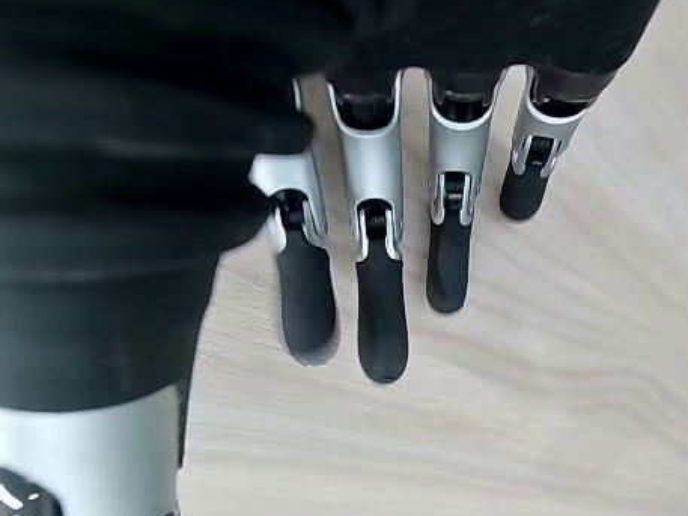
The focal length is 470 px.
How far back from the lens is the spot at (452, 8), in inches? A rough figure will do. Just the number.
3
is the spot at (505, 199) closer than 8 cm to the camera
no
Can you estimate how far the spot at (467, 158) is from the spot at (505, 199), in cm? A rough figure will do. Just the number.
3
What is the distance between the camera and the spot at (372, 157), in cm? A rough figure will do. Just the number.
14
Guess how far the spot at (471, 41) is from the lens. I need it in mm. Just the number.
88
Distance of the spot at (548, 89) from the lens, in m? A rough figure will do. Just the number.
0.14
